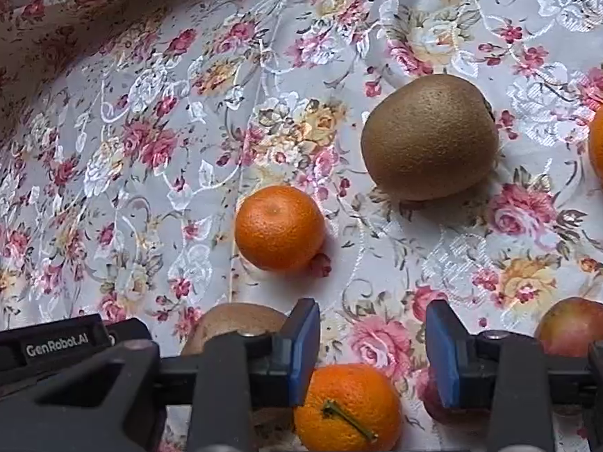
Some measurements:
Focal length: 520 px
- Compared with the left side of the image, does the right side show less or more of the cloth @ 121,6?
- Less.
- Which side of the kiwi @ 430,138 do I nudge, left or right, so it ends up closer to the middle of the image?
- Right.
